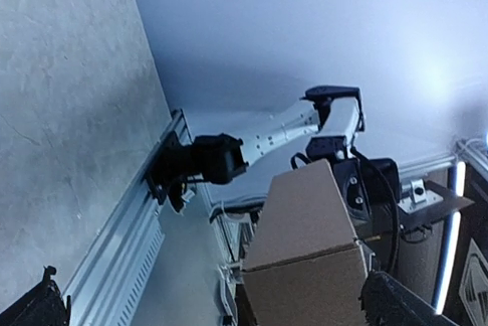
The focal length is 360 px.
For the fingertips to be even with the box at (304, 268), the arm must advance 1.0 inches.
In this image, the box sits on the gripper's right.
